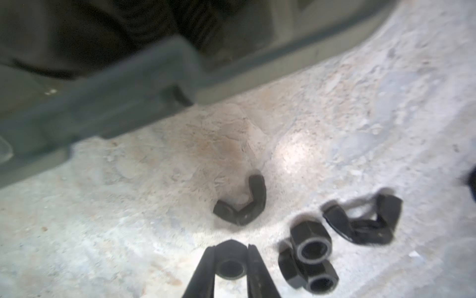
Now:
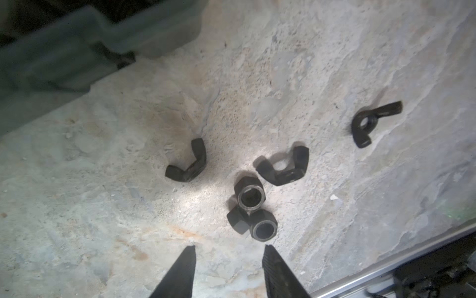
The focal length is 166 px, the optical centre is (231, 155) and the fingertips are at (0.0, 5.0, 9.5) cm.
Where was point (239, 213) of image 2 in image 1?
[294, 263]
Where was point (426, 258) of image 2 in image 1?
out of view
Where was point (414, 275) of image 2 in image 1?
out of view
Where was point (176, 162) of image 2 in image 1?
[227, 197]
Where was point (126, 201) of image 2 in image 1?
[165, 230]
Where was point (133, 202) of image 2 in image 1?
[173, 231]
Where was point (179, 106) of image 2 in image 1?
[240, 135]
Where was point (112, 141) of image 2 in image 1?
[156, 169]
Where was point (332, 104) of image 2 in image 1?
[450, 146]
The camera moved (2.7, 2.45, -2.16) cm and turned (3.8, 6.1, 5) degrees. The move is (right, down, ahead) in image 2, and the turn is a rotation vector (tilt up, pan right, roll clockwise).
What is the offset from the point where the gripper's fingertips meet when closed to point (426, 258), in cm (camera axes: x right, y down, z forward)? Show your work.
Same point in image 1: out of view, so can't triangulate
Estimated depth ≈ 17.6 cm
Right of the camera ≈ 20.8 cm
Down from the camera ≈ 10.1 cm
Offset = (right, down, depth) − fingertips = (20.8, 10.1, 17.6) − (0.0, 5.0, 9.5) = (20.8, 5.1, 8.1) cm
Between the fingers? no
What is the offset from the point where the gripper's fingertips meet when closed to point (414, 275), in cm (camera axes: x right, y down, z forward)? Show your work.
Same point in image 1: out of view, so can't triangulate
Estimated depth ≈ 17.5 cm
Right of the camera ≈ 19.4 cm
Down from the camera ≈ 11.8 cm
Offset = (right, down, depth) − fingertips = (19.4, 11.8, 17.5) − (0.0, 5.0, 9.5) = (19.4, 6.8, 8.0) cm
Between the fingers? no
